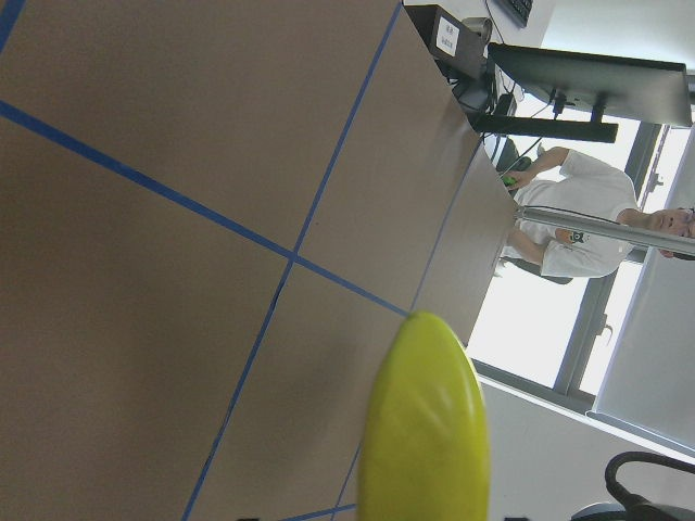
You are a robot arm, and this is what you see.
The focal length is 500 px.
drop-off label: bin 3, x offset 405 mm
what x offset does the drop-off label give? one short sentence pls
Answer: The x offset is 405 mm.
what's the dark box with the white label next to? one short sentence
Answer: It's next to the monitor.
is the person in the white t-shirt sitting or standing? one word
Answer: sitting
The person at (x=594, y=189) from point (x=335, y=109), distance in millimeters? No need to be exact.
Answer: The person at (x=594, y=189) and point (x=335, y=109) sit about 1742mm from each other.
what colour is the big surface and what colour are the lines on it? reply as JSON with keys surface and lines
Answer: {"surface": "brown", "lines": "blue"}
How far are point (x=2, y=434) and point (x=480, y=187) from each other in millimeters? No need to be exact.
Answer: The distance separating point (x=2, y=434) and point (x=480, y=187) is roughly 969mm.
